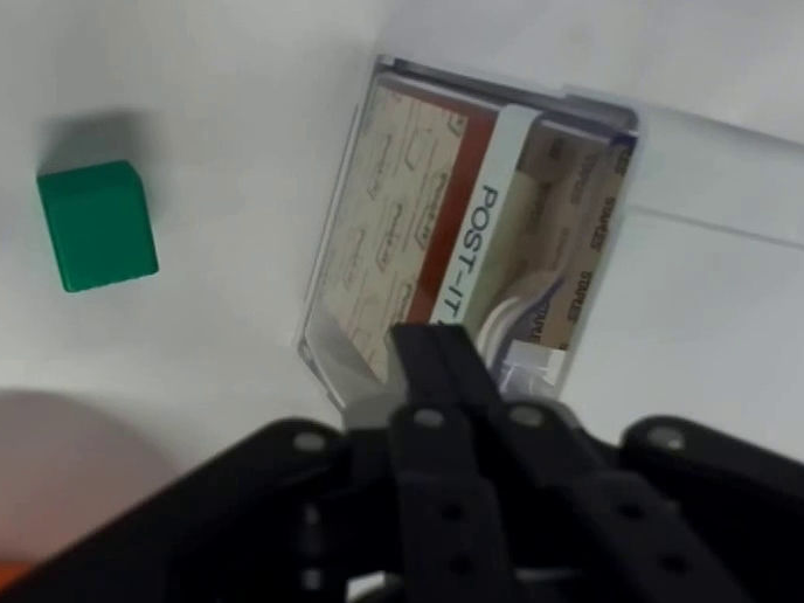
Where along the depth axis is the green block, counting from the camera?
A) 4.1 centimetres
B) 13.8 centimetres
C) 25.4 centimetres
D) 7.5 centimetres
C
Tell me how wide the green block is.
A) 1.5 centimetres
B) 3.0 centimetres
B
